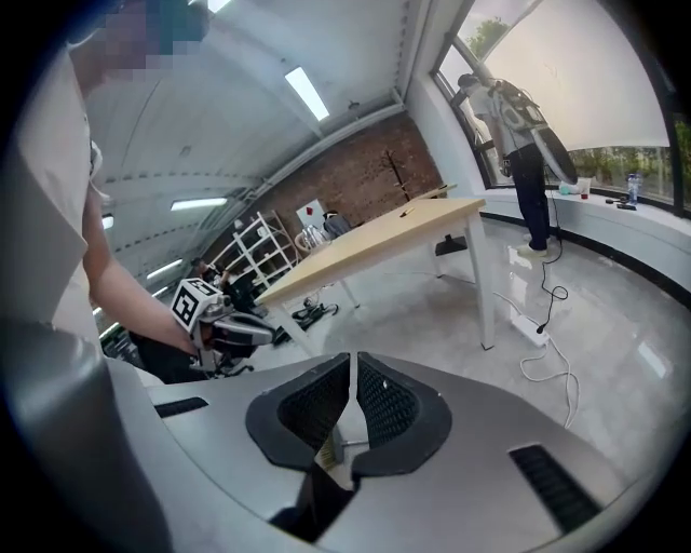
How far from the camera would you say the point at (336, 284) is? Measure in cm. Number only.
273.5
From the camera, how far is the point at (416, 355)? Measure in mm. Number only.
889
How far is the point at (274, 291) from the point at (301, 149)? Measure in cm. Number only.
383.4
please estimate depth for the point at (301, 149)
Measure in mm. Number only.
3045
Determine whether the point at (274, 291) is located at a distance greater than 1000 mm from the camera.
no
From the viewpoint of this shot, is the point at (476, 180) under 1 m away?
no
